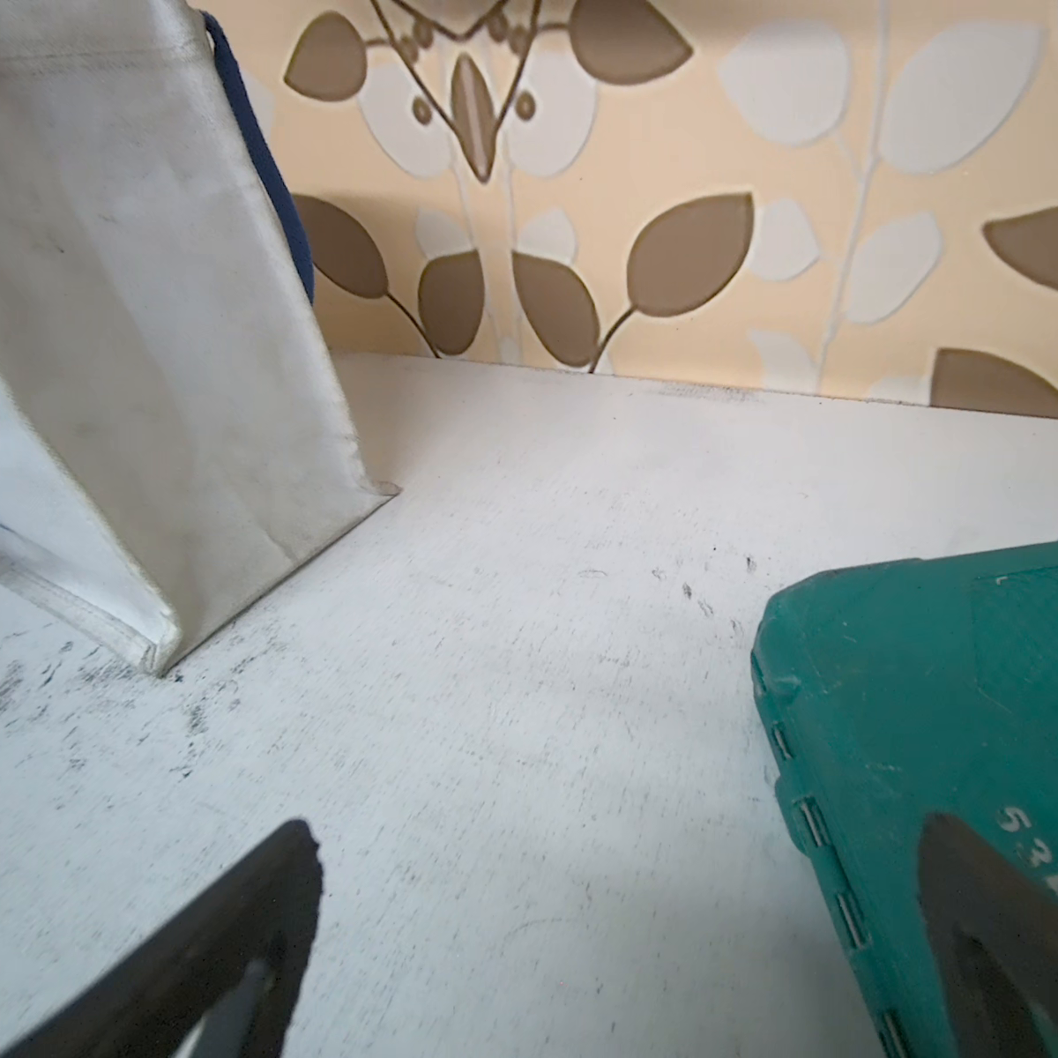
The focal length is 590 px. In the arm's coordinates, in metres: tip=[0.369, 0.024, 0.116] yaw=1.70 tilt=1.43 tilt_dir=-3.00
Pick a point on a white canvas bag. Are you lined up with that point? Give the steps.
White canvas bag: pixel (32, 258)
Where the gripper would land if lowered straight down: below the image
Error right in the image ≈ -0.219 m
Error up in the image ≈ 0.186 m
Image right, in the arm's axes = (cos(yaw), sin(yaw)) = (cos(1.70), sin(1.70)) = (-0.129, 0.992)
Image up, in the arm's axes = (-sin(yaw), cos(yaw)) = (-0.992, -0.129)
Move = error right * image right + error up * image up = -0.219 * (-0.129, 0.992) + 0.186 * (-0.992, -0.129) = (-0.156, -0.241) m
New position = tip + move = (0.369, 0.024) + (-0.156, -0.241) = (0.213, -0.217) m
Distance to move = sqrt((-0.156)^2 + (-0.241)^2) = 0.287 m
Lined up (within 0.02 m)? 0.287 >= 0.02, so no
